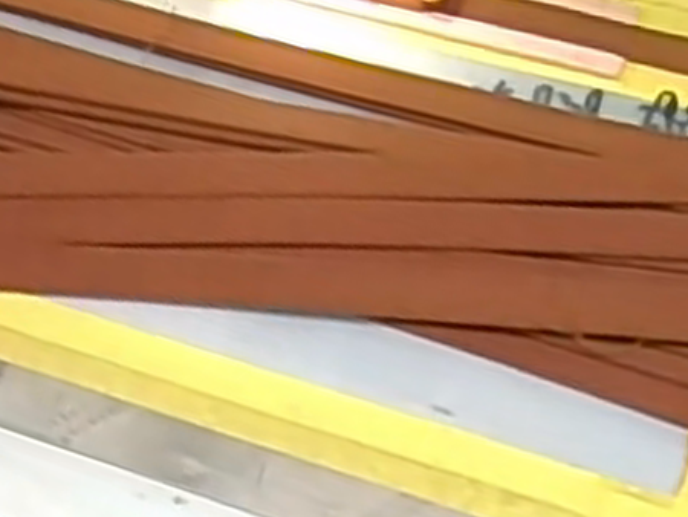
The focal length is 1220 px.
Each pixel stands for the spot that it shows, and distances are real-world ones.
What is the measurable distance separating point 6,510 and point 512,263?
16.9cm

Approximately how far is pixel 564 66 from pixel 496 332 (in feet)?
0.38

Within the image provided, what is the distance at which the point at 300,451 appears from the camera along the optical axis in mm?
362

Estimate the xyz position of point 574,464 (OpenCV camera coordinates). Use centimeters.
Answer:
(6.7, 6.0, 36.4)

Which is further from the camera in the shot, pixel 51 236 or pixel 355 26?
pixel 355 26

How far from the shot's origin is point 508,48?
1.448 feet

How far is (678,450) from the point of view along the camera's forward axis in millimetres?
366

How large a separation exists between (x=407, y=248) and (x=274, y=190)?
0.05 m

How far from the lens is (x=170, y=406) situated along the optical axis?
0.37m

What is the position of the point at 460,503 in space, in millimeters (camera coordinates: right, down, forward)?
(33, 70, 355)

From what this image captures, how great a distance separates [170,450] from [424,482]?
0.07 meters

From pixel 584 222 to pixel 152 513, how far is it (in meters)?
0.16

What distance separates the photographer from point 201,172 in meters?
0.40

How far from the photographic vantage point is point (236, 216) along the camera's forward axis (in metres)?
0.39

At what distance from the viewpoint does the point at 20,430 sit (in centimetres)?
36.4

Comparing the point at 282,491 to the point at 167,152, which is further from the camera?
the point at 167,152

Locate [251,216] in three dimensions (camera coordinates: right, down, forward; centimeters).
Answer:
(-3.0, -1.4, 39.3)

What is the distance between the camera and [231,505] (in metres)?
0.36

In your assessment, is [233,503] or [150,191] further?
[150,191]

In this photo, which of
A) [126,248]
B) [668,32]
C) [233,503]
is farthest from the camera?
[668,32]

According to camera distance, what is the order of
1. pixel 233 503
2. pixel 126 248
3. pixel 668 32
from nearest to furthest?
pixel 233 503 → pixel 126 248 → pixel 668 32

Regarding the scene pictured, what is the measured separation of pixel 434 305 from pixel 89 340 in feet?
0.36

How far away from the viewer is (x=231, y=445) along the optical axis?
363 millimetres
